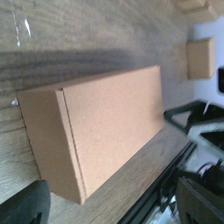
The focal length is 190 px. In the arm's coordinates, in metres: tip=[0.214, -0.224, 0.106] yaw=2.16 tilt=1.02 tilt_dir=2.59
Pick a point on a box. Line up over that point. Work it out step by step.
Box: at (110, 124)
Where the gripper would land: (8, 159)
Gap right in the image ≈ 0.068 m
Gap up in the image ≈ 0.026 m
Image right, in the arm's axes = (cos(yaw), sin(yaw)) = (cos(2.16), sin(2.16)) = (-0.556, 0.831)
Image up, in the arm's axes = (-sin(yaw), cos(yaw)) = (-0.831, -0.556)
Move = gap right × image right + gap up × image up = 0.068 × (-0.556, 0.831) + 0.026 × (-0.831, -0.556) = (-0.059, 0.042) m
Target = tip + move = (0.214, -0.224) + (-0.059, 0.042) = (0.155, -0.182) m
Length of the move = √((-0.059)² + 0.042²) = 0.072 m
Lined up before the move (within 0.02 m)? 0.072 ≥ 0.02, so no
